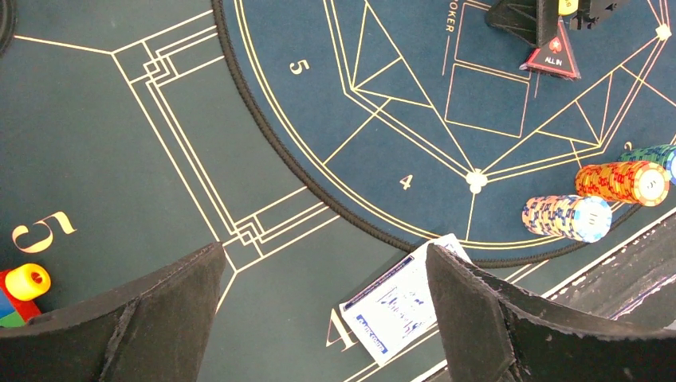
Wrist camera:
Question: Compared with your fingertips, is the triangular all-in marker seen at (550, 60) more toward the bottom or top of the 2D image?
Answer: The triangular all-in marker seen at (550, 60) is closer to the top edge than the fingertips.

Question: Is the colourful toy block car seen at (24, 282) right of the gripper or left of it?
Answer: Left, I think.

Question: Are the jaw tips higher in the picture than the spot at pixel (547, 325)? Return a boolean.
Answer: True.

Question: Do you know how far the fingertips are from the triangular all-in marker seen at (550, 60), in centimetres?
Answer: Roughly 35.1 centimetres.

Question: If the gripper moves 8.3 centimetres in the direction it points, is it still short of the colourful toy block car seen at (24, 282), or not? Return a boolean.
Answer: false

